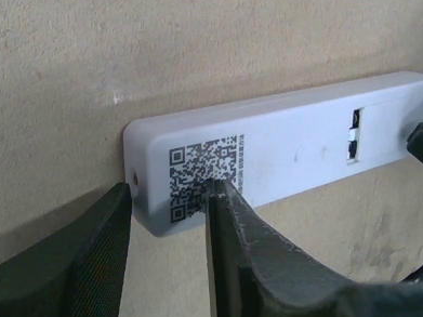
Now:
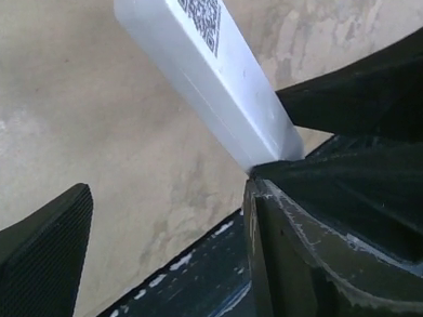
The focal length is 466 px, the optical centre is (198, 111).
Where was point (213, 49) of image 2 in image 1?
moved
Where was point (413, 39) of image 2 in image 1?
moved
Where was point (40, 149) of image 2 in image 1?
hidden
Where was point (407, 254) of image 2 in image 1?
moved
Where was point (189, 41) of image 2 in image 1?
moved
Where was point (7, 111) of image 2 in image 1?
hidden
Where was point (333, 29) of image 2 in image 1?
out of view
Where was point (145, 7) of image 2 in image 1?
moved
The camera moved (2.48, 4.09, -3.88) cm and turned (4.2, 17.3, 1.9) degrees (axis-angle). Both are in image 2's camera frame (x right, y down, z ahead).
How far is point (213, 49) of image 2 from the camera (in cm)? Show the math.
Match in image 1: it moved, so can't triangulate
Depth ≈ 15.8 cm
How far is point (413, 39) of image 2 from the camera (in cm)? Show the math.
Match in image 1: it moved, so can't triangulate
Depth ≈ 20.3 cm
